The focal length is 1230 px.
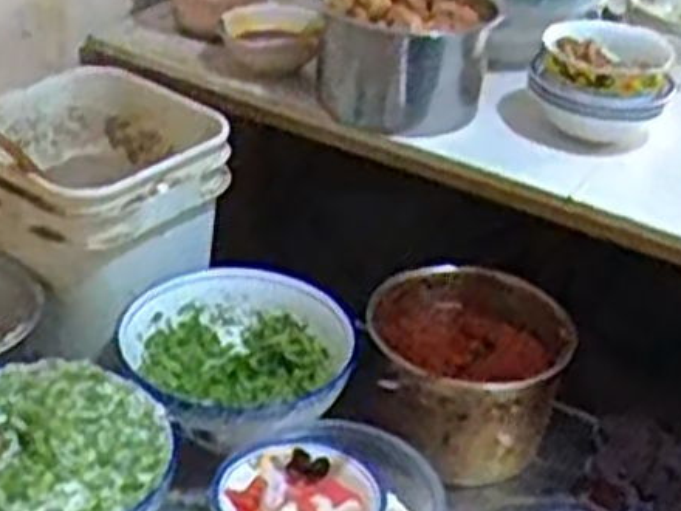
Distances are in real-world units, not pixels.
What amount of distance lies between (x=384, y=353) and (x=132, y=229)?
9.69 inches

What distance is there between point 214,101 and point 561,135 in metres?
0.342

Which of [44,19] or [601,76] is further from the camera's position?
[44,19]

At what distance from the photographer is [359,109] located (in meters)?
1.117

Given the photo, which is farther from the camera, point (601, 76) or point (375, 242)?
point (375, 242)

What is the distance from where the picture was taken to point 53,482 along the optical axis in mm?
852

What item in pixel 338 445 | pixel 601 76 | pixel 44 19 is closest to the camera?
pixel 338 445

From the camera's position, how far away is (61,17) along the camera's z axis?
1.234m

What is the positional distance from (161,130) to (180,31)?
114mm

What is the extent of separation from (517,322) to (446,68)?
0.234 m

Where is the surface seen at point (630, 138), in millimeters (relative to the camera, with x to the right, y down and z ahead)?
(271, -109, 1147)

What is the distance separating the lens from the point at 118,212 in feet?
3.464

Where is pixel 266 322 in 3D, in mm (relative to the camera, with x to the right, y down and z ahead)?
(-67, 61, 1122)

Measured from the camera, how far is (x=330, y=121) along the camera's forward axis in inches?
45.16

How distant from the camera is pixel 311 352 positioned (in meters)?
1.101

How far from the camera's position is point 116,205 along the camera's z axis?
1.053m

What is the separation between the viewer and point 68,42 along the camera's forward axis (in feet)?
4.132

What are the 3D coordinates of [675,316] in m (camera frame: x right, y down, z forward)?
(0.303, 0.055, 1.114)

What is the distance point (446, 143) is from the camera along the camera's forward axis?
1103 millimetres

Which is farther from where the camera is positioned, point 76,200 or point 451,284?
point 451,284

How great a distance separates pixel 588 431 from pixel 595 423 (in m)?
0.015

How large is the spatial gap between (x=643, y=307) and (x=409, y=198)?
0.246m

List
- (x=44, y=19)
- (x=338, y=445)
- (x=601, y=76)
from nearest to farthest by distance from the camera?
(x=338, y=445), (x=601, y=76), (x=44, y=19)
